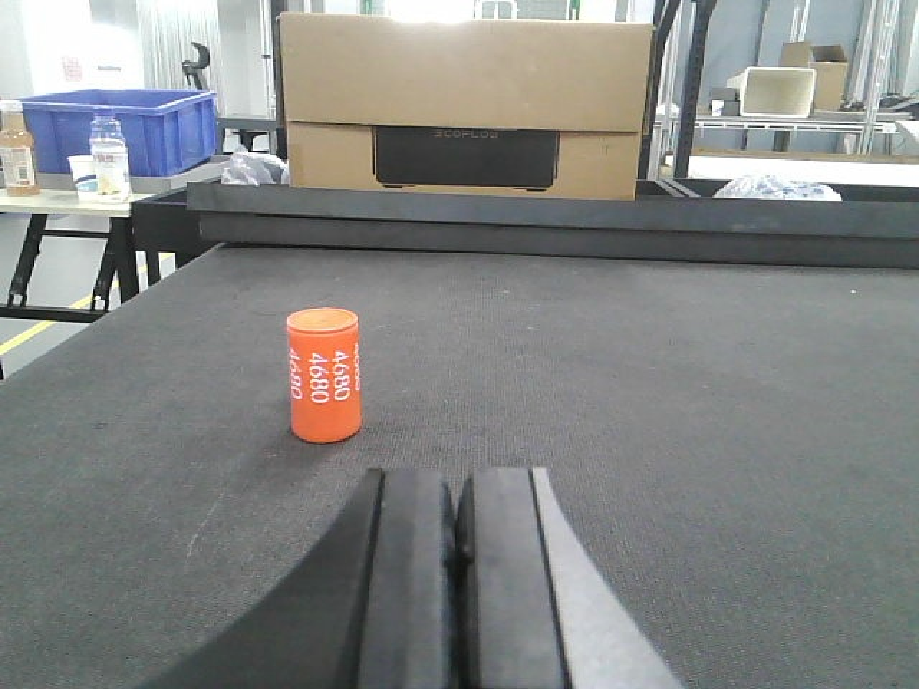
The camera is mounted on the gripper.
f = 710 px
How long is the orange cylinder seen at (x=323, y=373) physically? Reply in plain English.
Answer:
The longest visible dimension of the orange cylinder seen at (x=323, y=373) is 0.087 m.
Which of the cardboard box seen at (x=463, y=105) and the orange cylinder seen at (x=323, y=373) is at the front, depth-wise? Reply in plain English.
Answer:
For the cardboard box seen at (x=463, y=105) versus the orange cylinder seen at (x=323, y=373), closer to the camera is the orange cylinder.
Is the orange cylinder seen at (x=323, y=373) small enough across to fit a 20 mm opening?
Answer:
no
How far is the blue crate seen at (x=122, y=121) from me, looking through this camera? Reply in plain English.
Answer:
In camera coordinates, the blue crate seen at (x=122, y=121) has a depth of 1.453 m.
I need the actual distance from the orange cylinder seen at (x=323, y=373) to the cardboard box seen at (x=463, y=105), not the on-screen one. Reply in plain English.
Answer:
Going straight from the orange cylinder seen at (x=323, y=373) to the cardboard box seen at (x=463, y=105) covers 0.554 m.
